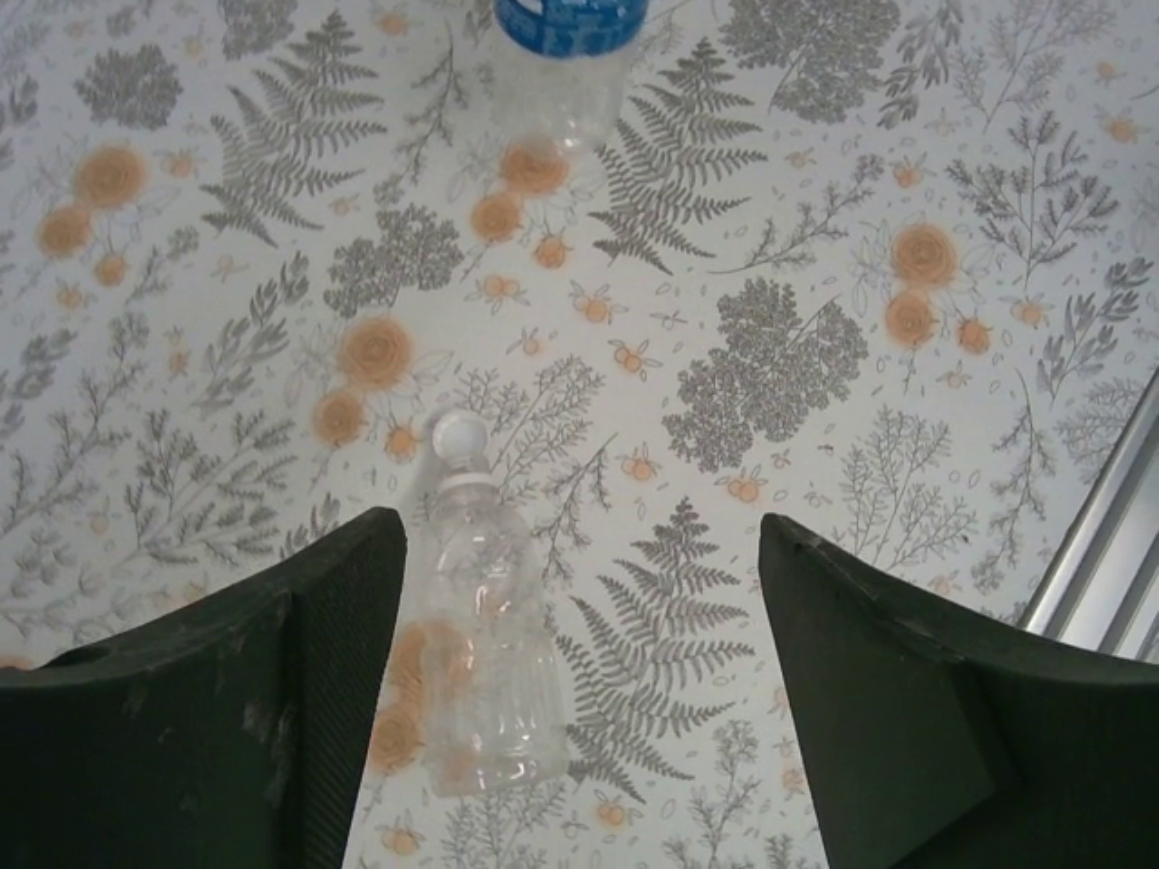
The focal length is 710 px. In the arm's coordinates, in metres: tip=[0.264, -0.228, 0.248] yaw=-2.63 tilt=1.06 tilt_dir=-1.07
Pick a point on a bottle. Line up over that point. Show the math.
Bottle: at (493, 705)
Where the gripper would land: (575, 553)
Error right in the picture ≈ -0.043 m
Error up in the picture ≈ -0.079 m
Picture right, in the arm's axes = (cos(yaw), sin(yaw)) = (cos(-2.63), sin(-2.63)) = (-0.872, -0.490)
Picture up, in the arm's axes = (-sin(yaw), cos(yaw)) = (0.490, -0.872)
Move = error right × picture right + error up × picture up = -0.043 × (-0.872, -0.490) + (-0.079) × (0.490, -0.872) = (-0.001, 0.090) m
New position = tip + move = (0.264, -0.228) + (-0.001, 0.090) = (0.263, -0.138) m
Distance to move = √((-0.001)² + 0.090²) = 0.090 m
Lined up to begin with (within 0.02 m)? 0.090 ≥ 0.02, so no
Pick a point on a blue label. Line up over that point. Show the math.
Blue label: at (553, 28)
Where the gripper would land: (575, 553)
Error right in the picture ≈ -0.010 m
Error up in the picture ≈ 0.205 m
Picture right, in the arm's axes = (cos(yaw), sin(yaw)) = (cos(-2.63), sin(-2.63)) = (-0.872, -0.490)
Picture up, in the arm's axes = (-sin(yaw), cos(yaw)) = (0.490, -0.872)
Move = error right × picture right + error up × picture up = -0.010 × (-0.872, -0.490) + 0.205 × (0.490, -0.872) = (0.109, -0.174) m
New position = tip + move = (0.264, -0.228) + (0.109, -0.174) = (0.373, -0.402) m
Distance to move = √(0.109² + (-0.174)²) = 0.205 m
Lined up to begin with (within 0.02 m)? 0.205 ≥ 0.02, so no
